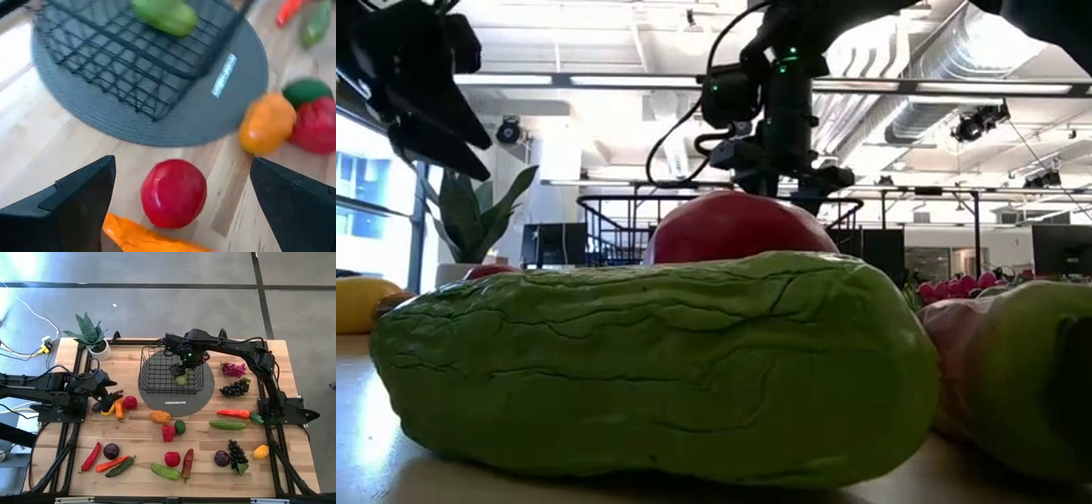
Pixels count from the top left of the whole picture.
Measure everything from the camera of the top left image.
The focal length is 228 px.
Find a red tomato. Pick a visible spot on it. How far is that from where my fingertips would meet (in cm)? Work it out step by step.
Where the fingertips would meet: at (188, 168), depth: about 11.0 cm
Red tomato: at (174, 192), depth: about 19.8 cm
Forward = object depth - fingertip depth = 19.8 - 11.0 = 8.8 cm
Right of the fingertips: about -0.4 cm
Down from the fingertips: about 3.7 cm
Total distance = sqrt(forward^2 + right^2 + down^2) = sqrt(8.8^2 + (-0.4)^2 + 3.7^2) = 9.6 cm
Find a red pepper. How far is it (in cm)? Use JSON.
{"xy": [321, 126], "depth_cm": 27.4}
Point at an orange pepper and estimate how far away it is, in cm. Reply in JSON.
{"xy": [267, 125], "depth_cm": 26.0}
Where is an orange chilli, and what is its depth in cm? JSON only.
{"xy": [145, 237], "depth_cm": 20.6}
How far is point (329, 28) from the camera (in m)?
0.475
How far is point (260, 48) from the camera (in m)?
0.394
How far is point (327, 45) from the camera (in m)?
0.442
